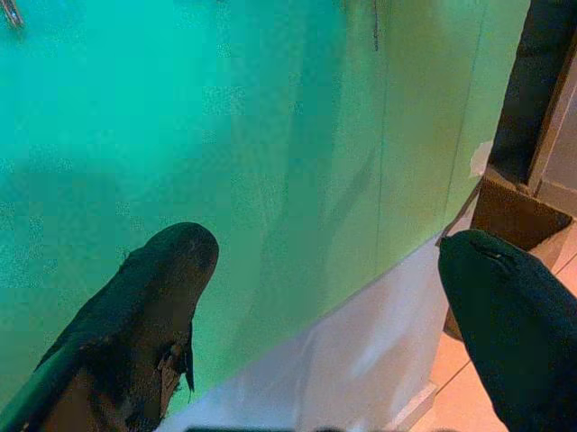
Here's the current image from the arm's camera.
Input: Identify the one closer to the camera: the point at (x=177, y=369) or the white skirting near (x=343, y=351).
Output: The point at (x=177, y=369).
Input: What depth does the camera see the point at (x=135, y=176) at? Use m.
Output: Roughly 0.173 meters.
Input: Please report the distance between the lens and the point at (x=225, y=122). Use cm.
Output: Roughly 19.3 centimeters.
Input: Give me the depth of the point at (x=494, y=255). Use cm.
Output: Roughly 7.9 centimeters.
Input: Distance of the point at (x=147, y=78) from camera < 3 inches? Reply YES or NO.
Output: NO.
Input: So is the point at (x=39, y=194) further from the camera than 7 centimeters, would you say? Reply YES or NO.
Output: YES.
